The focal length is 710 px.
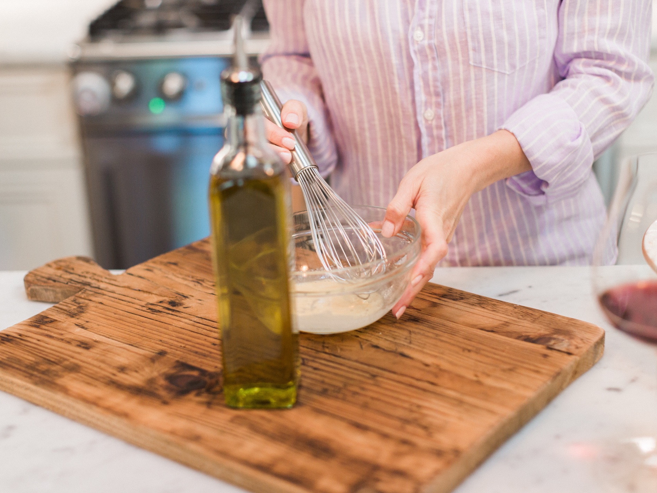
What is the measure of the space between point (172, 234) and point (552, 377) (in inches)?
48.1

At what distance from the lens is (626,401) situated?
0.59 m

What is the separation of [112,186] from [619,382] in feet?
4.22

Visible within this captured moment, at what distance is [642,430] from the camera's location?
55 cm

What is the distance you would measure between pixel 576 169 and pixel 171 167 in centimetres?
99

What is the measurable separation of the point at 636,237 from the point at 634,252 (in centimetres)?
1

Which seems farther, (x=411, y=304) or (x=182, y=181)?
(x=182, y=181)

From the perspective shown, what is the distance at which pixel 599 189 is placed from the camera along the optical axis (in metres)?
1.13

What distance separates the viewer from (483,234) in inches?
40.7

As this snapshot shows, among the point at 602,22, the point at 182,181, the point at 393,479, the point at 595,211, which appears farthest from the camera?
the point at 182,181

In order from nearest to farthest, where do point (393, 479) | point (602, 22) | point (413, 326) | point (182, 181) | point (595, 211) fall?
point (393, 479) → point (413, 326) → point (602, 22) → point (595, 211) → point (182, 181)

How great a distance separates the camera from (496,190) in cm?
101

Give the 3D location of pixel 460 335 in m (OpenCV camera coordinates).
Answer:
(0.13, 0.08, 0.68)

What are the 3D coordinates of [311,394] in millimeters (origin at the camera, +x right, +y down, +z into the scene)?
(-14, 123, 590)

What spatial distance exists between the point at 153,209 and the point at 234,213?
119cm

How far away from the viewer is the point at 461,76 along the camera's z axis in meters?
0.93

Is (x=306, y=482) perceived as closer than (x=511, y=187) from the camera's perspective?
Yes

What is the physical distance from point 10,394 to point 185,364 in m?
0.16

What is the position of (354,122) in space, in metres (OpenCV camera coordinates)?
(0.04, -0.18, 1.03)

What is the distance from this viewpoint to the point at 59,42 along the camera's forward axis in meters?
1.55

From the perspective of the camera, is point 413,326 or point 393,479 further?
point 413,326

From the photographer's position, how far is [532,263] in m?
1.05

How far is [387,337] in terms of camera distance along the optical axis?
2.23ft
